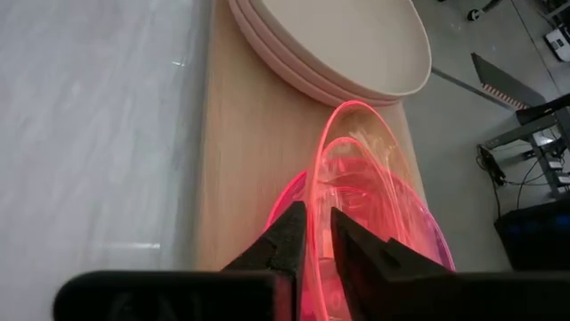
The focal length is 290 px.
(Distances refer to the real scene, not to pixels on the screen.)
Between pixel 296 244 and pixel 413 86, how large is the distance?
0.702 feet

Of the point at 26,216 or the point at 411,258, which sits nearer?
the point at 411,258

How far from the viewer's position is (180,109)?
22.3 centimetres

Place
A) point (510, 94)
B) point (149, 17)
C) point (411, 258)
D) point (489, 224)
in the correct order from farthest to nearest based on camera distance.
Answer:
1. point (510, 94)
2. point (489, 224)
3. point (149, 17)
4. point (411, 258)

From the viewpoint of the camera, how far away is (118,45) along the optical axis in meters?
0.218

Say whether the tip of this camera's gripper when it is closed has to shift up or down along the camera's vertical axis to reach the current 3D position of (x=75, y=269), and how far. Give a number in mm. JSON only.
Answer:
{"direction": "down", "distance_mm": 40}

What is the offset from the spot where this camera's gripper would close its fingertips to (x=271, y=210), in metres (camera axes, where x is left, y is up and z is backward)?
(0.020, -0.011, -0.066)

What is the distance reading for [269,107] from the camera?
0.206 meters

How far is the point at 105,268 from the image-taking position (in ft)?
0.550

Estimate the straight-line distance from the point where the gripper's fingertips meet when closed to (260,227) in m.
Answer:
0.067

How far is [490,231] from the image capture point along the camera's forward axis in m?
1.863

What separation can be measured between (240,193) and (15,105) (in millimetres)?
145

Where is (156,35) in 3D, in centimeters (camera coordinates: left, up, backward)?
(10.7, 10.5, -23.7)

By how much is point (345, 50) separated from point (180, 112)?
0.515ft

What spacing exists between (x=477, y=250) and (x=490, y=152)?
3.005 feet

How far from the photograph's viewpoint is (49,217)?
0.159 meters

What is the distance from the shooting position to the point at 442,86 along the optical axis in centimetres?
227.5

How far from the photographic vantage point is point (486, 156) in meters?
2.183

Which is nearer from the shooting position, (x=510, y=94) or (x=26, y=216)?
(x=26, y=216)

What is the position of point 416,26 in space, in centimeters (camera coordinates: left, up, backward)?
(-12.5, 13.1, -27.6)

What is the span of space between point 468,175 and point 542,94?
2.329 m

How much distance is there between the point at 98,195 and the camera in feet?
0.574

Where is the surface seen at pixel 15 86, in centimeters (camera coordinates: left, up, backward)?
(16.5, 4.6, -17.5)

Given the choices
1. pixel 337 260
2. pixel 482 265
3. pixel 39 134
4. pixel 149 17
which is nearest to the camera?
pixel 337 260

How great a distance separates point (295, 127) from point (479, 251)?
199.0 centimetres

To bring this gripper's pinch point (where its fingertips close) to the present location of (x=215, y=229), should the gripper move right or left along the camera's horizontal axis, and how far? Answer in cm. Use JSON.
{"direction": "left", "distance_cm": 4.9}
